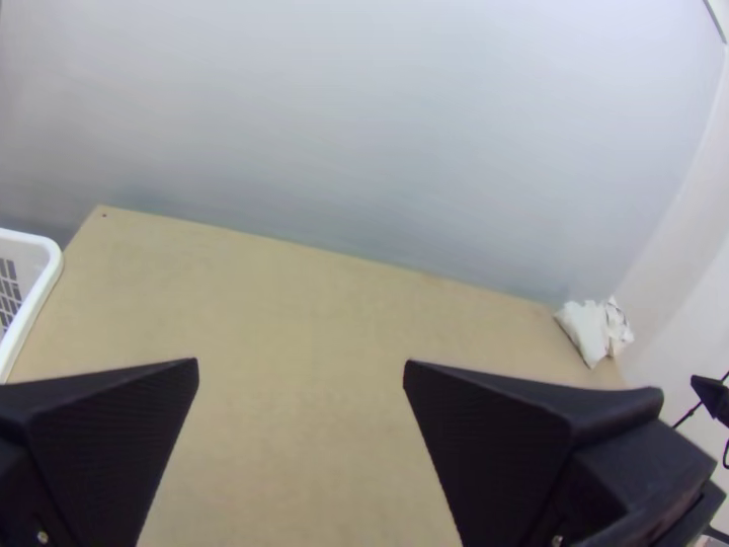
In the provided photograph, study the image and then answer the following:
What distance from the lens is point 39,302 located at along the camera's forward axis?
260 mm

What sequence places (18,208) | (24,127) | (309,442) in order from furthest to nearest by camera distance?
1. (18,208)
2. (24,127)
3. (309,442)

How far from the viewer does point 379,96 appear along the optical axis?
55.4 cm

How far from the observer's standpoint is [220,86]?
48.3 cm

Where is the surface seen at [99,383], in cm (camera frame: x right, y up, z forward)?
(-5.2, -2.3, 5.3)

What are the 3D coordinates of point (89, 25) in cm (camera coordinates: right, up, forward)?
(-43.4, 43.6, 33.7)

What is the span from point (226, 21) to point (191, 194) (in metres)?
0.331

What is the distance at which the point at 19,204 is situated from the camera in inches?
18.79

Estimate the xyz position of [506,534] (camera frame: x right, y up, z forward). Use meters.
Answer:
(0.034, -0.054, 0.055)

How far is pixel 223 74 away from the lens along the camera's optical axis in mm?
473

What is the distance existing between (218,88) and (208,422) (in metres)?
0.504

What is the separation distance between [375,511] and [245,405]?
167 mm

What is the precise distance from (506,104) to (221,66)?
531 millimetres

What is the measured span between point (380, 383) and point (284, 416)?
13.1 cm

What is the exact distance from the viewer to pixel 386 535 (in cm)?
26.4

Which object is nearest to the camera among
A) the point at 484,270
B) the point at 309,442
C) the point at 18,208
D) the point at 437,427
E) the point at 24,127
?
the point at 437,427

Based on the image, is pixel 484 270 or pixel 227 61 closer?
pixel 227 61

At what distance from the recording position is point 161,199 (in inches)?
22.83

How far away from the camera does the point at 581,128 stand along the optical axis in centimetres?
65.1

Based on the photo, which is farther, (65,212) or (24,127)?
(65,212)

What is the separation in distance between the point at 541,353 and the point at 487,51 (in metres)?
0.575

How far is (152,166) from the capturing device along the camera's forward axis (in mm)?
536

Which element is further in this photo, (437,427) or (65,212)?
(65,212)
